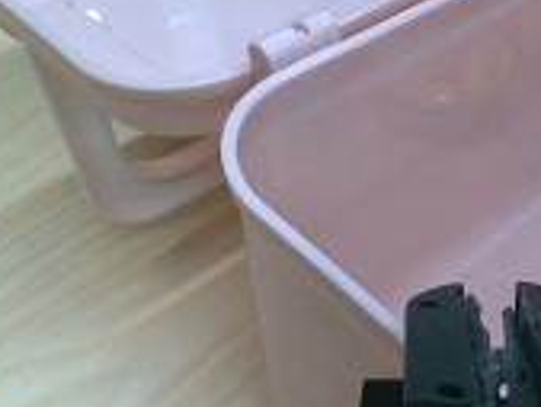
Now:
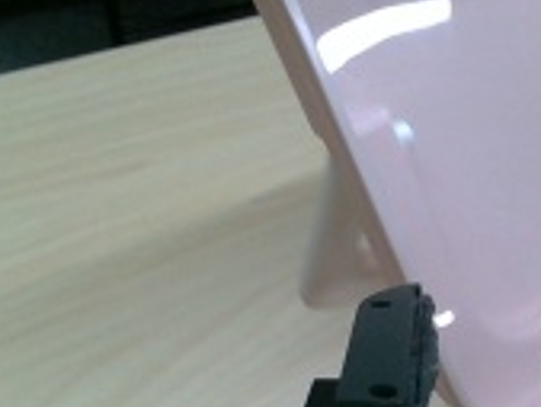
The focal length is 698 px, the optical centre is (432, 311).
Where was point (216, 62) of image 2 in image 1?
out of view
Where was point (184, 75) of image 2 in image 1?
out of view
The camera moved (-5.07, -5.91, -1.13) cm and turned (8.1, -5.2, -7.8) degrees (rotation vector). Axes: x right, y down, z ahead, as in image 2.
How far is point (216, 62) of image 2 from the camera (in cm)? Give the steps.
Match in image 1: out of view, so can't triangulate
Depth by eye: about 45.4 cm
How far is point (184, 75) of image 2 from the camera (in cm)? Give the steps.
Match in image 1: out of view, so can't triangulate
Depth by eye: about 44.0 cm
